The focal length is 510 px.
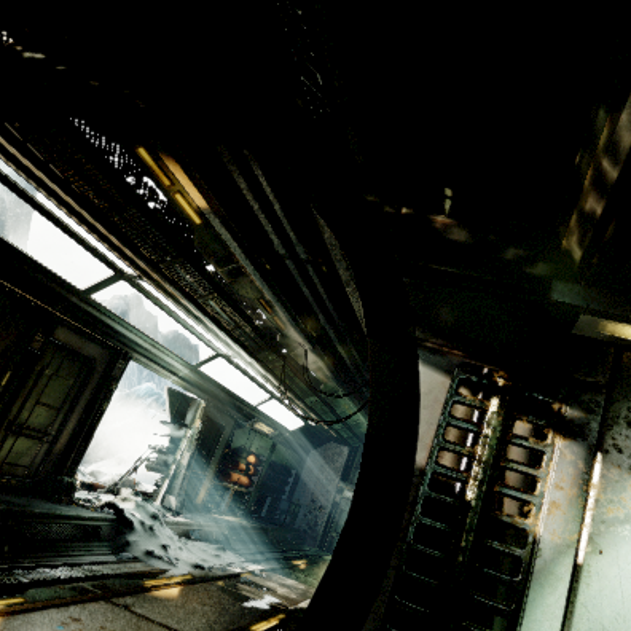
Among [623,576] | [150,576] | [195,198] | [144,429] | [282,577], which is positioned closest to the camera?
[623,576]

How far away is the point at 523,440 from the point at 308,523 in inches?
749

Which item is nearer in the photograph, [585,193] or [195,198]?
[585,193]

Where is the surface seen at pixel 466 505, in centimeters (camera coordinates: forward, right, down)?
(231, 72, 91)

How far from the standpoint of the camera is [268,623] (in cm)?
724

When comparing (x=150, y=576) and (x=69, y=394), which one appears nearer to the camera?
(x=150, y=576)

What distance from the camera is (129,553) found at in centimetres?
877

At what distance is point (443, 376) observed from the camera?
2.56 metres

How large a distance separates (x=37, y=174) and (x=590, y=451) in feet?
19.4

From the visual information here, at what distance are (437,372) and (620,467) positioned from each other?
970mm

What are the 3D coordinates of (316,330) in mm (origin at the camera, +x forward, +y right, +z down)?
(9342, 66, 299)

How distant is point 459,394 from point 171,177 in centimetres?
473

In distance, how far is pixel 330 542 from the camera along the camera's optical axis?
19.3 meters

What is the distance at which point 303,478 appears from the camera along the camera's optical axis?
20.5m

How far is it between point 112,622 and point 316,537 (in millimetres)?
14949

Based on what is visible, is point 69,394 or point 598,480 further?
point 69,394

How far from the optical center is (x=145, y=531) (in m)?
9.51

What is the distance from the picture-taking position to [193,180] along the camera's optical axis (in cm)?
618

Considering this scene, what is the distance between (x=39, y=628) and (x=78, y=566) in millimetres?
2453

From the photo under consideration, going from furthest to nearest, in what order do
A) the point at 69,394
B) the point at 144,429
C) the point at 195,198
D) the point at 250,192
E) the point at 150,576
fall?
the point at 144,429 → the point at 69,394 → the point at 150,576 → the point at 195,198 → the point at 250,192

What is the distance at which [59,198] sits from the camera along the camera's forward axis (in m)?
6.28

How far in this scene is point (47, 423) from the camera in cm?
884

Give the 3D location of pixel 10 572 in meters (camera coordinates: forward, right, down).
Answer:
(6.20, -3.47, 2.99)
